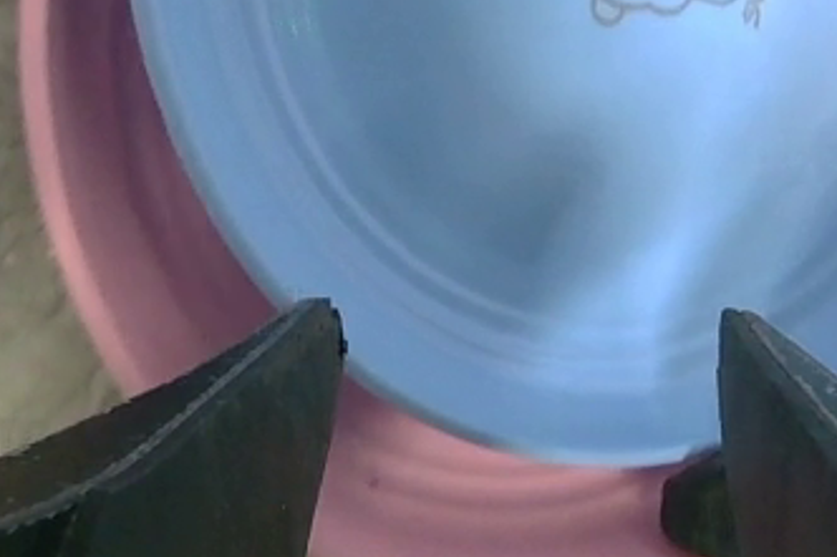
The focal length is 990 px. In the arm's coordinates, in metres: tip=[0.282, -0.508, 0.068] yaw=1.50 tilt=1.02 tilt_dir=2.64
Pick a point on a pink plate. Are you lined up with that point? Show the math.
Pink plate: pixel (437, 522)
Going straight down, the gripper lands at: (438, 308)
Gap right in the picture ≈ 0.001 m
Gap up in the picture ≈ -0.039 m
Picture right, in the arm's axes = (cos(yaw), sin(yaw)) = (cos(1.50), sin(1.50)) = (0.071, 0.997)
Picture up, in the arm's axes = (-sin(yaw), cos(yaw)) = (-0.997, 0.071)
Move = gap right × picture right + gap up × picture up = 0.001 × (0.071, 0.997) + (-0.039) × (-0.997, 0.071) = (0.039, -0.002) m
Goal = tip + move = (0.282, -0.508) + (0.039, -0.002) = (0.321, -0.510) m
Distance to move = √(0.039² + (-0.002)²) = 0.039 m
Lined up (within 0.02 m)? 0.039 ≥ 0.02, so no
